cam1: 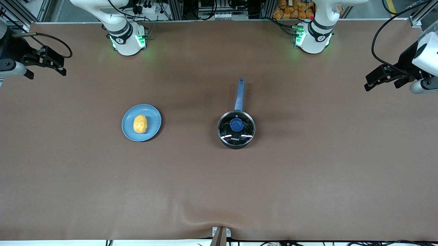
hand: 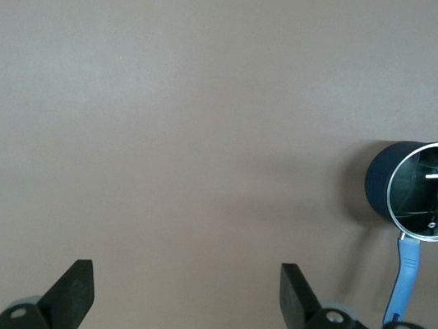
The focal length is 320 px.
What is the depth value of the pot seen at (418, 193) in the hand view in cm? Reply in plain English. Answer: The pot seen at (418, 193) in the hand view sits about 61.8 cm away.
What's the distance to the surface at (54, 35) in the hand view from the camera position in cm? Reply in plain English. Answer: About 55.8 cm.
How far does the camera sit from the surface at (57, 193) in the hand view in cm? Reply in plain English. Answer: 60.4 cm, roughly.
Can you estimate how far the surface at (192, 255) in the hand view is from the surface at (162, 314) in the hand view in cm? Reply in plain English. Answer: approx 14.5 cm
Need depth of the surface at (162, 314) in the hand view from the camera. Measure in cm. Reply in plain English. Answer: Maybe 65.5 cm.
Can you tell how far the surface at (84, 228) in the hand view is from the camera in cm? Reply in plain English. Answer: 61.8 cm from the camera.
